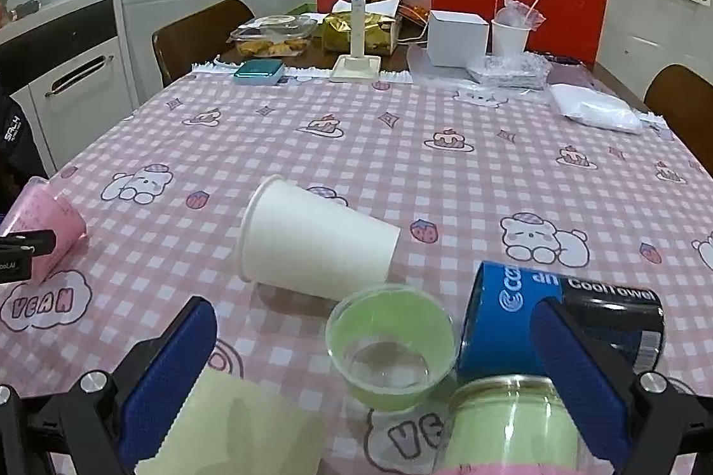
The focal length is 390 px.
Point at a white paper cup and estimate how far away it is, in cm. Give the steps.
Location: (304, 242)
Edges: (241, 222), (388, 266)
Apparent size = sqrt((388 - 241)**2 + (266 - 222)**2) = 153 px
Real size ~ 8.8 cm
Depth = focal length * real size / apparent size = 390 * 8.8 / 153 = 22.4 cm
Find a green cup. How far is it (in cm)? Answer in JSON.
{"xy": [392, 346], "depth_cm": 21.9}
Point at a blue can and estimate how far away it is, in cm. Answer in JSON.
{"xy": [625, 317], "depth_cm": 16.1}
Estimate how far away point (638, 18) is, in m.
0.866
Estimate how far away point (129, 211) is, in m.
0.309
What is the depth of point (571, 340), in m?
0.085
